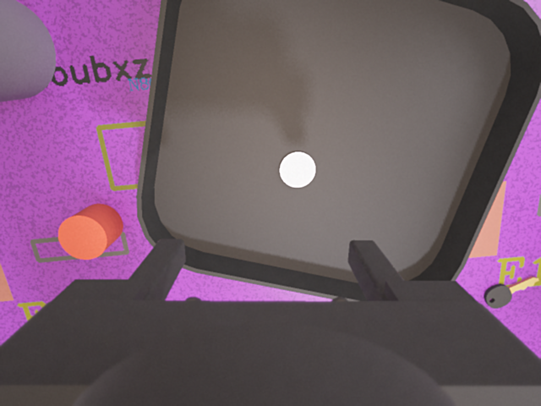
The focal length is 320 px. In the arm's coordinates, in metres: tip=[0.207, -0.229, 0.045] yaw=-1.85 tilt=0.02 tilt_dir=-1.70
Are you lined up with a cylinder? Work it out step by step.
Cylinder: at (90, 231)
Where the gripper would land: (264, 197)
Offset right in the image ≈ -0.101 m
Offset up in the image ≈ -0.014 m
Image right, in the arm's axes = (cos(yaw), sin(yaw)) = (cos(-1.85), sin(-1.85)) = (-0.276, -0.961)
Image up, in the arm's axes = (-sin(yaw), cos(yaw)) = (0.961, -0.276)
Move = offset right · image right + offset up · image up = -0.101 · (-0.276, -0.961) + (-0.014) · (0.961, -0.276) = (0.014, 0.101) m
Target = tip + move = (0.207, -0.229) + (0.014, 0.101) = (0.221, -0.128) m
Distance to move = √(0.014² + 0.101²) = 0.102 m
Lined up (within 0.02 m)? 0.102 ≥ 0.02, so no
